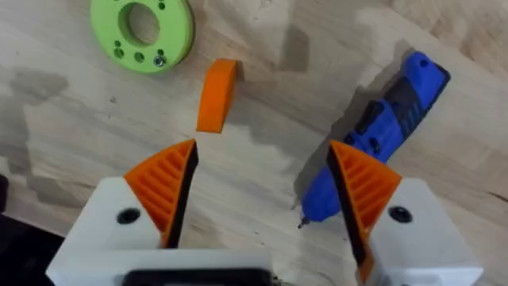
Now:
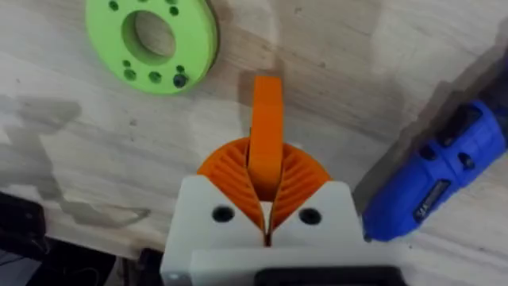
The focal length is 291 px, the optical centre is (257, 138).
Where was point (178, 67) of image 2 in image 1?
[158, 51]
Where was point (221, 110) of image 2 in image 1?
[190, 94]
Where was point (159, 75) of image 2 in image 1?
[143, 56]
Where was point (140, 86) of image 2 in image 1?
[125, 64]
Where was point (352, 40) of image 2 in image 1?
[294, 46]
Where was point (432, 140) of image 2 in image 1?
[352, 130]
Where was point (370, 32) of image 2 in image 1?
[307, 41]
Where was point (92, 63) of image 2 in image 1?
[87, 44]
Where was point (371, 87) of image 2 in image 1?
[308, 86]
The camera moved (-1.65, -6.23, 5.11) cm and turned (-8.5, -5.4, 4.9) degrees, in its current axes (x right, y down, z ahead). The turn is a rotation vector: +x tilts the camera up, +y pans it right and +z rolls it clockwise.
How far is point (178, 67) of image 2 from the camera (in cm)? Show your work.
Same point in image 1: (158, 51)
Lens distortion: small
With the camera's turn undone = (158, 51) rotated by (8.5, 5.4, -4.9) degrees = (174, 13)
Disparity in y = 13 - 67 = -54 px
Pixels from centre = 13 - 138 = -125 px
Depth = (focal length · move down - pixels from centre · move ahead) / disparity = (291 · (-6.23) - (-125) · 5.11) / (-54) = (-1812.93 - (-638.75)) / (-54) = -1174.18 / (-54) = 21.7 cm
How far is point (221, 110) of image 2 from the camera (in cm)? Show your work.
Same point in image 1: (190, 94)
Lens distortion: small
With the camera's turn undone = (190, 94) rotated by (8.5, 5.4, -4.9) degrees = (211, 55)
Disparity in y = 55 - 110 = -55 px
Pixels from centre = 55 - 138 = -83 px
Depth = (focal length · move down - pixels from centre · move ahead) / disparity = (291 · (-6.23) - (-83) · 5.11) / (-55) = (-1812.93 - (-424.13)) / (-55) = -1388.8 / (-55) = 25.3 cm
